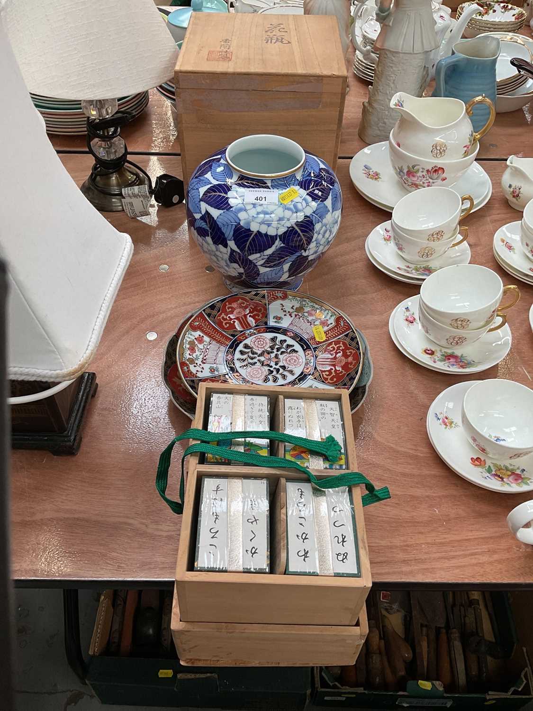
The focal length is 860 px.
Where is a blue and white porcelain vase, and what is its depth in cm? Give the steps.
Location: (264, 211)
Opposite edges: (249, 136), (278, 287)
Apparent span = √((278 − 249)² + (287 − 136)²) = 154 px
Real span ≈ 17.0 cm
Depth = focal length × real span / apparent span = 860 × 17.0 / 154 = 94.9 cm
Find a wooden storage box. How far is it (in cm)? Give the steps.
Location: (271, 585)
Opposite edges: (258, 387), (271, 624)
Apparent span = √((271 − 258)² + (624 − 387)²) = 237 px
Real span ≈ 19.8 cm
Depth = focal length × real span / apparent span = 860 × 19.8 / 237 = 71.8 cm
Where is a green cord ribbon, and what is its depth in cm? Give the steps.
Location: (262, 460)
Opposite edges: (162, 453), (388, 490)
Apparent span = √((388 − 162)² + (490 − 453)²) = 229 px
Real span ≈ 20.1 cm
Depth = focal length × real span / apparent span = 860 × 20.1 / 229 = 75.5 cm
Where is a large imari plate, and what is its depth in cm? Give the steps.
Location: (190, 399)
Opposite edges: (161, 373), (372, 378)
Apparent span = √((372 − 161)² + (378 − 373)²) = 211 px
Real span ≈ 22.8 cm
Depth = focal length × real span / apparent span = 860 × 22.8 / 211 = 92.9 cm
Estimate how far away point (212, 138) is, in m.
1.104
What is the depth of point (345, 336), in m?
0.958
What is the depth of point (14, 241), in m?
0.618
